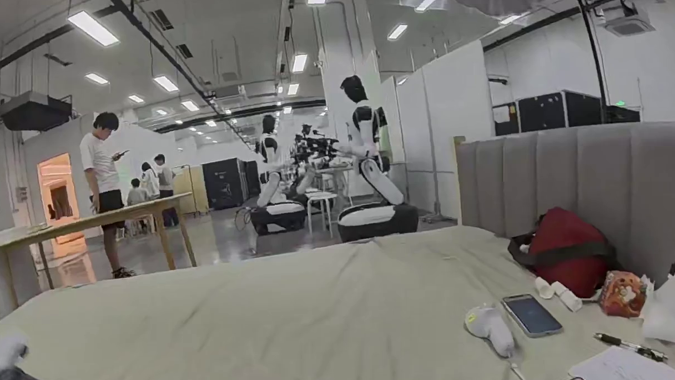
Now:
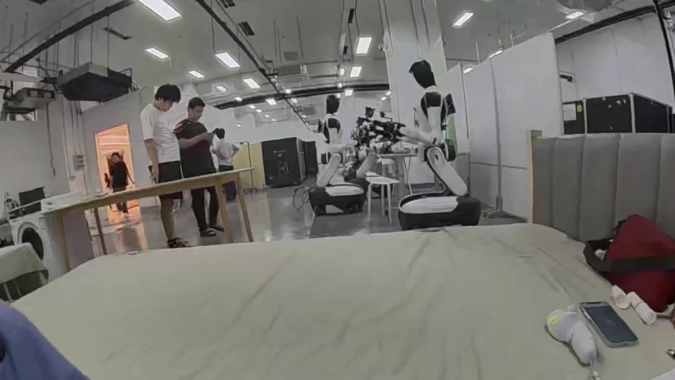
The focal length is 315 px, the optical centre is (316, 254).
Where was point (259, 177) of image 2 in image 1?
[202, 200]
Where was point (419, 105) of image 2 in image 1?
[351, 120]
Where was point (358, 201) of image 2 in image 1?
[299, 218]
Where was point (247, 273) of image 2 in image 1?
[183, 298]
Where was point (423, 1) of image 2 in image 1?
[357, 16]
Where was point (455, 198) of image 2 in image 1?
[392, 207]
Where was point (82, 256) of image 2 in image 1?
[29, 292]
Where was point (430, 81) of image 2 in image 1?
[361, 95]
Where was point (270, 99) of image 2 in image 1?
[210, 121]
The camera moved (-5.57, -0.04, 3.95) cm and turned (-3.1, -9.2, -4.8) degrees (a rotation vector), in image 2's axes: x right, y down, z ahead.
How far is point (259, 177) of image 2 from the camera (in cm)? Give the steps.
Match in image 1: (202, 200)
Lens distortion: small
Without the rotation = (202, 200) rotated by (3.1, 9.2, 4.8) degrees = (261, 178)
Disparity in x = 261 - 259 = 2 px, too small to triangulate
Depth ≈ 767.6 cm
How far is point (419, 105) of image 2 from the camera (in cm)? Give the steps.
Match in image 1: (351, 120)
Lens distortion: too large to triangulate
Depth ≈ 236.7 cm
